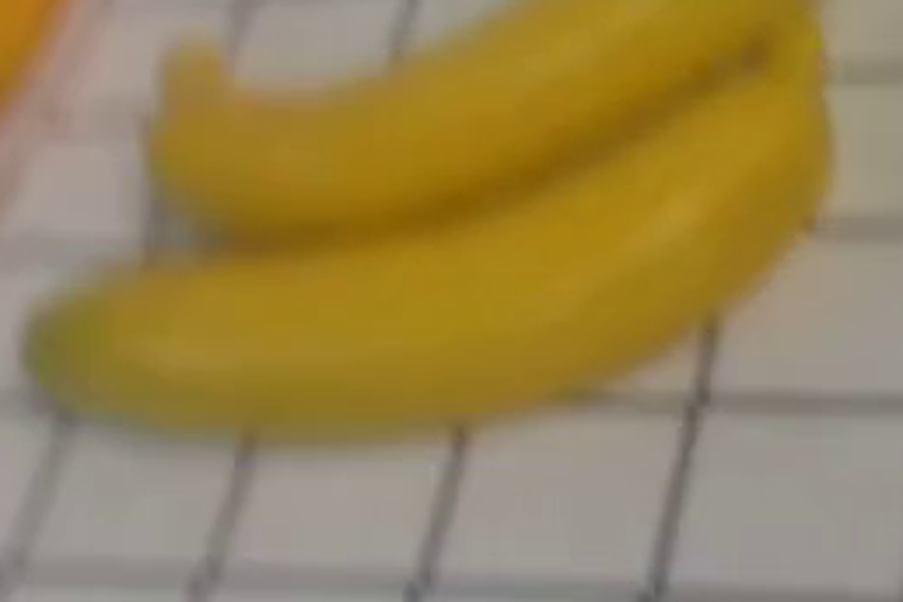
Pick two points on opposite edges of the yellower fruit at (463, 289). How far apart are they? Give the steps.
Actual size ≈ 15.3 cm
Opposite edges: (113, 416), (828, 159)
Apparent size = √((828 − 113)² + (416 − 159)²) = 760 px
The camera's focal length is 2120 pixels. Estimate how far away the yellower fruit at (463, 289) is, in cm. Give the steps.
Depth = focal length × actual size ÷ apparent size = 2120 × 15.3 ÷ 760 = 42.7 cm
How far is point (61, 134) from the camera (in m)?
0.51
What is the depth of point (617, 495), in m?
0.40
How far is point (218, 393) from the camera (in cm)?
40.7
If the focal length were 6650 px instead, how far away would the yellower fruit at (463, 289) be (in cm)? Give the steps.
Depth = focal length × actual size ÷ apparent size = 6650 × 15.3 ÷ 760 = 133.9 cm
